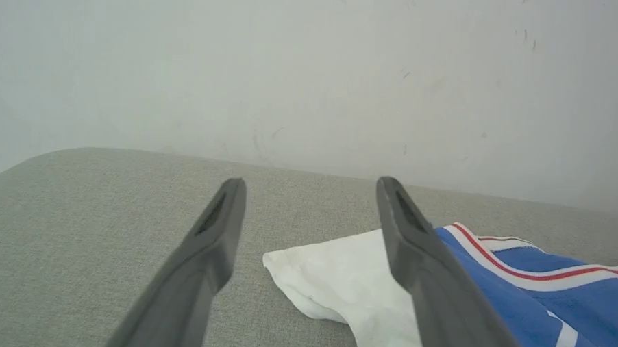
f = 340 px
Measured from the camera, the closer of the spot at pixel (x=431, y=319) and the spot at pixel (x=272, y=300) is the spot at pixel (x=431, y=319).
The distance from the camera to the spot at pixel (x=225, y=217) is 90 millimeters.
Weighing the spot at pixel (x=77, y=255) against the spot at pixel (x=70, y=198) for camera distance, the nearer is the spot at pixel (x=77, y=255).
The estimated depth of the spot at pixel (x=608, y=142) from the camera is 547 millimeters.
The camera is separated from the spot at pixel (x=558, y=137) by 553 millimeters.
